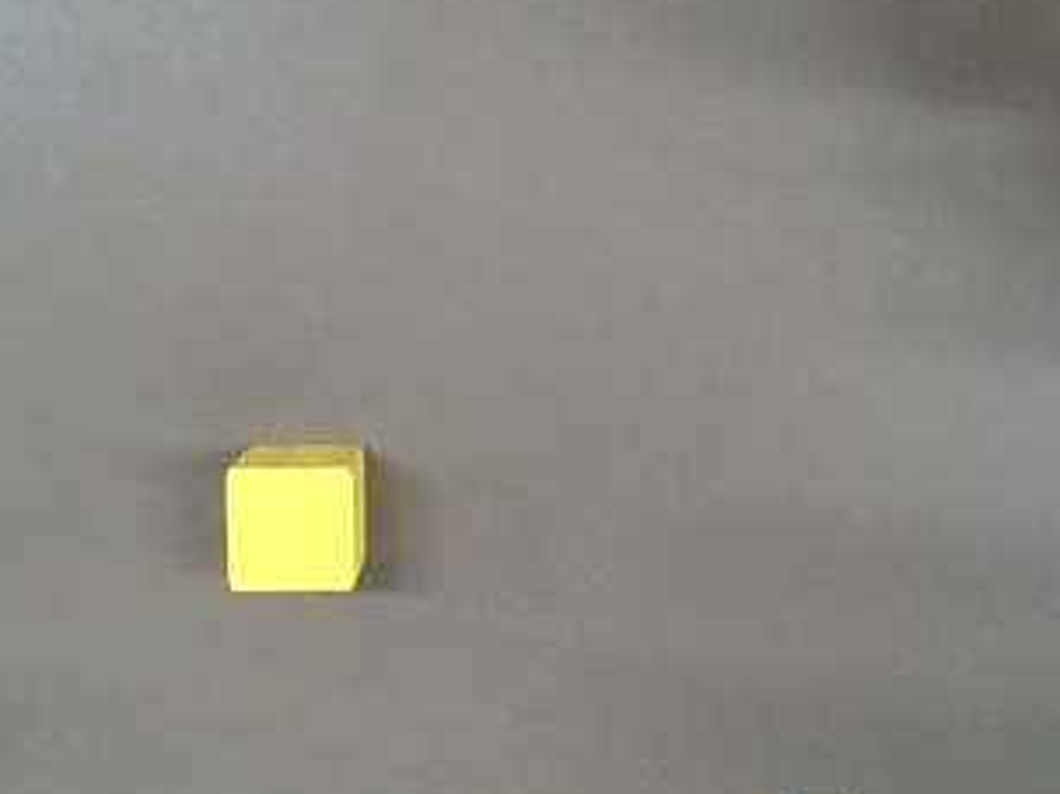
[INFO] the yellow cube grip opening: 5 cm.
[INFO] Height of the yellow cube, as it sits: 5 cm.
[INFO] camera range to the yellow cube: 52 cm.
